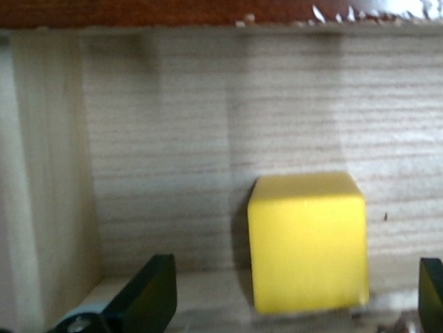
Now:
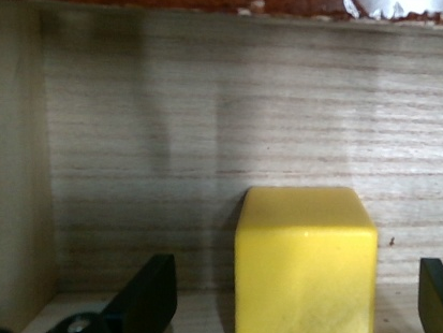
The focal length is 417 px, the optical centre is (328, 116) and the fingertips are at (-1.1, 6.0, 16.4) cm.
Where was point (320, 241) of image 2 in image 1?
[318, 210]
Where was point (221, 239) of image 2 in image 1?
[237, 223]
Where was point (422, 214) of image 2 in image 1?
[410, 190]
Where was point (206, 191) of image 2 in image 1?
[222, 182]
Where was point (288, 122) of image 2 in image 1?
[287, 119]
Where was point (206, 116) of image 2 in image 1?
[218, 118]
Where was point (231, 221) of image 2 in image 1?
[244, 207]
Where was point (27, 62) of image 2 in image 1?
[71, 83]
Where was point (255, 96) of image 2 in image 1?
[258, 98]
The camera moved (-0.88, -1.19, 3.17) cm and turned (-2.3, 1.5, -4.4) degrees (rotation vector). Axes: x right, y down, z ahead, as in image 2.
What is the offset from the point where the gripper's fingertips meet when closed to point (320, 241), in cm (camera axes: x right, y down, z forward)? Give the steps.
In image 1: (318, 210)
Lens distortion: small
Without the rotation = (318, 210) rotated by (2.3, -1.5, 4.4) degrees = (301, 191)
Disparity in y = 191 - 241 = -50 px
Pixels from centre = 191 - 116 = 75 px
Depth = (focal length * move down - pixels from centre * move ahead) / disparity = (417 * (-1.19) - 75 * 3.17) / (-50) = (-496.23 - 237.75) / (-50) = -733.98 / (-50) = 14.7 cm
Right of the camera = (x - centre x) * depth / focal length = (320 - 328) * 14.7 / 417 = -0.3 cm
Down from the camera = (y - centre y) * depth / focal length = (241 - 116) * 14.7 / 417 = 4.4 cm
From the fingertips = (right, down, depth) - fingertips = (-0.3, 4.4, 14.7) - (-1.1, 6.0, 16.4) = (0.8, -1.6, -1.7) cm
If I closed now, would that point be between the fingertips? maybe
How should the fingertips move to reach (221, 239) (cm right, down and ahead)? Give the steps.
In image 1: (237, 223)
Lens distortion: small
Without the rotation = (237, 223) rotated by (2.3, -1.5, 4.4) degrees = (219, 198)
Disparity in y = 198 - 239 = -41 px
Pixels from centre = 198 - 116 = 82 px
Depth = (focal length * move down - pixels from centre * move ahead) / disparity = (417 * (-1.19) - 82 * 3.17) / (-41) = (-496.23 - 259.94) / (-41) = -756.17 / (-41) = 18.4 cm
Right of the camera = (x - centre x) * depth / focal length = (221 - 328) * 18.4 / 417 = -4.7 cm
Down from the camera = (y - centre y) * depth / focal length = (239 - 116) * 18.4 / 417 = 5.4 cm
From the fingertips = (right, down, depth) - fingertips = (-4.7, 5.4, 18.4) - (-1.1, 6.0, 16.4) = (-3.6, -0.6, 2.0) cm
If I closed now, would that point be between the fingertips? no
